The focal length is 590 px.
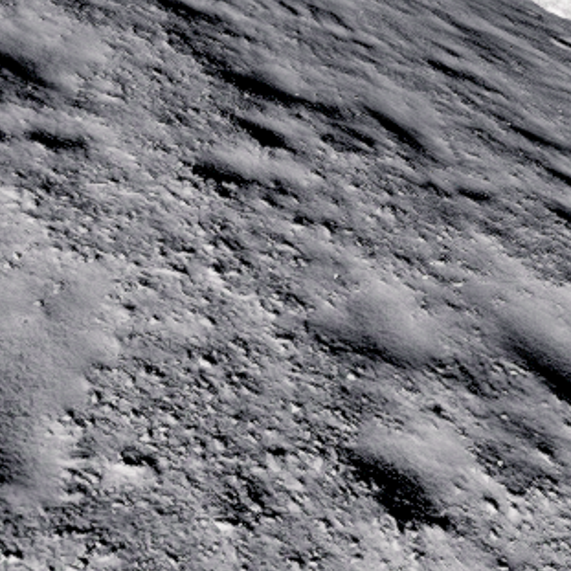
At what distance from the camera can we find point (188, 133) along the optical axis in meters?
5.87

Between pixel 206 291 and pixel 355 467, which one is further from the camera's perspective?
pixel 206 291

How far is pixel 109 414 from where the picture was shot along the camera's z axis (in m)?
3.24

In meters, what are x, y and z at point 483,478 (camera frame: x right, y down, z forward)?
(1.24, 1.21, 3.43)

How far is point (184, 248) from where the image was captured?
4507 millimetres

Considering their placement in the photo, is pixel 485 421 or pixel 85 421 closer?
pixel 85 421

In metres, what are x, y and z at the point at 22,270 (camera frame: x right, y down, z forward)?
(-1.62, -0.06, 3.95)

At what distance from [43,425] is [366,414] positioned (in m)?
1.82

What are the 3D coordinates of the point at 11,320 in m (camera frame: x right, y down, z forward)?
(-1.56, 0.23, 3.61)

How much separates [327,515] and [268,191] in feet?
10.4

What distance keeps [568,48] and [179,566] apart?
14.2 m

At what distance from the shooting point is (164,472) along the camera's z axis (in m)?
3.03

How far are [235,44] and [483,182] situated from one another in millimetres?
3620

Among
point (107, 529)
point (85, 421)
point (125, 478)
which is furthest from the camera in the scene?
point (85, 421)

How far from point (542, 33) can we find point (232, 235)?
12.1 metres

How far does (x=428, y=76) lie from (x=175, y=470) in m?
7.85

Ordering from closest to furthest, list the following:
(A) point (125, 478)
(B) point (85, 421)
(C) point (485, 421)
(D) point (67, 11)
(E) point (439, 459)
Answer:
(A) point (125, 478)
(B) point (85, 421)
(E) point (439, 459)
(C) point (485, 421)
(D) point (67, 11)

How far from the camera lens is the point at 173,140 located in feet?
18.7

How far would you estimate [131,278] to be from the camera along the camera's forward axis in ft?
13.5

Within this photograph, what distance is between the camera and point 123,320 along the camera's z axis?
3807 mm

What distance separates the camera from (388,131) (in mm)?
7152

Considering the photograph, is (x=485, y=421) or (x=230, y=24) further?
(x=230, y=24)

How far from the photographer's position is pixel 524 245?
5.86 m
